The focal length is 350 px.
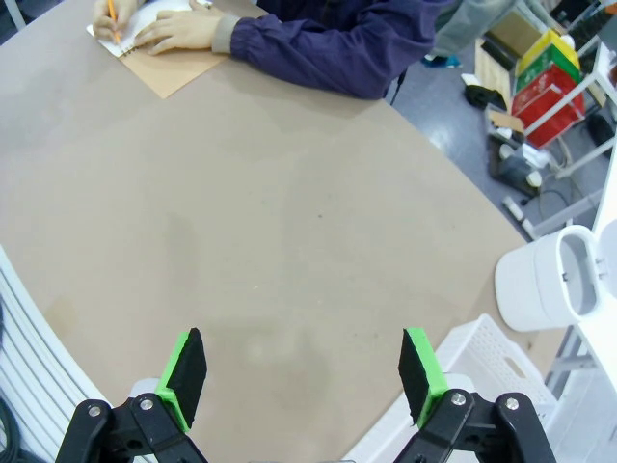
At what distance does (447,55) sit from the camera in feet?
5.908

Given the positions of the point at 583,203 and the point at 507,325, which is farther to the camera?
the point at 583,203

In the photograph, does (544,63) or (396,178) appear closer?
(396,178)

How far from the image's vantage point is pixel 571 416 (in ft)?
3.772

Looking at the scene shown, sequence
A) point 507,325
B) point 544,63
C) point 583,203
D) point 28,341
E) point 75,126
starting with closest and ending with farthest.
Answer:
point 28,341 < point 75,126 < point 507,325 < point 583,203 < point 544,63

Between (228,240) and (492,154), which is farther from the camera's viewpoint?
(492,154)

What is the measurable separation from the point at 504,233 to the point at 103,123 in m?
0.655

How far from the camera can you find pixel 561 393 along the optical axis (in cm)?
128.4

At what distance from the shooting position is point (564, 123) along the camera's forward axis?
1.590m

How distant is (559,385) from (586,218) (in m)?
1.182

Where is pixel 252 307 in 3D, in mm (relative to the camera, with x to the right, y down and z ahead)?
(-68, 81, 411)

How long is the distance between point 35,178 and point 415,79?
1890mm

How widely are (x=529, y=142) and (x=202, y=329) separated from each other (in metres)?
2.226

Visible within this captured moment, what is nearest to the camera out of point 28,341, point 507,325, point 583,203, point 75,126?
point 28,341

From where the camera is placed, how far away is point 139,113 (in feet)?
1.487

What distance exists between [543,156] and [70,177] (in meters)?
1.945

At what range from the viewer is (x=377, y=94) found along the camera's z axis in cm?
51.3

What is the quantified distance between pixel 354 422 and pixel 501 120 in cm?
195.7

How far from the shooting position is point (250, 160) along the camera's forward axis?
464mm

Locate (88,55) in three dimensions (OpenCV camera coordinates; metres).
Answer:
(-0.387, -0.324, 0.466)

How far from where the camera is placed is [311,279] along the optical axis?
43.5 centimetres

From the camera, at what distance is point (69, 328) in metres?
0.355

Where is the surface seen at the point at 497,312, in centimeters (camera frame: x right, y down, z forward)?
(29.0, 11.1, 47.6)
